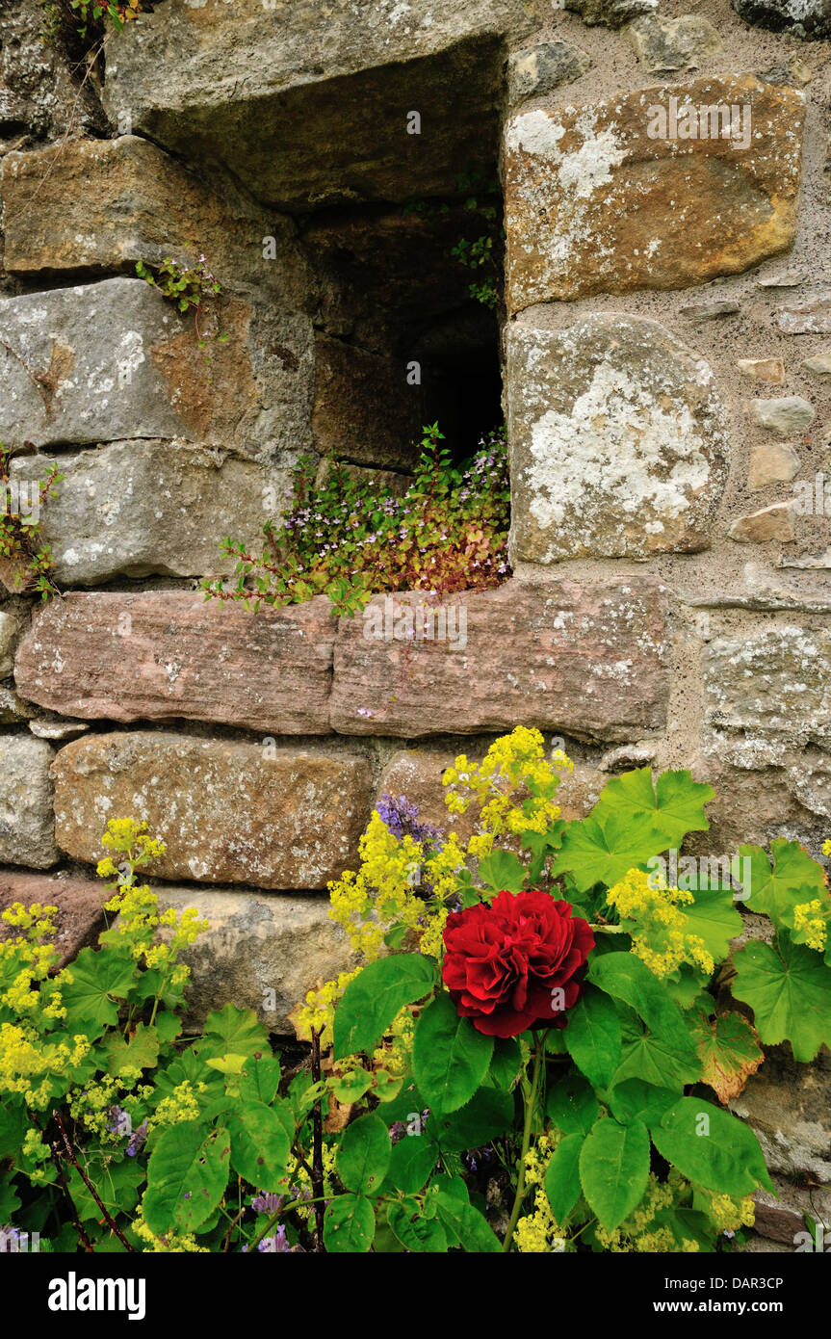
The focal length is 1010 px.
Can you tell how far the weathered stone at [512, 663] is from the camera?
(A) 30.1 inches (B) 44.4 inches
(A)
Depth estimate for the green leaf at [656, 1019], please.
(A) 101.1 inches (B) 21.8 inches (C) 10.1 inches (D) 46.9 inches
(B)
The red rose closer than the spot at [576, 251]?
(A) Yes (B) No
(A)
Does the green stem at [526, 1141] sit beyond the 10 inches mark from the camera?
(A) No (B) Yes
(B)
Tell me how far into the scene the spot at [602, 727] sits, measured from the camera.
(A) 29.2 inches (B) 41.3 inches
(A)
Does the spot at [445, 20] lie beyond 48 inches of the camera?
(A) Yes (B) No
(B)
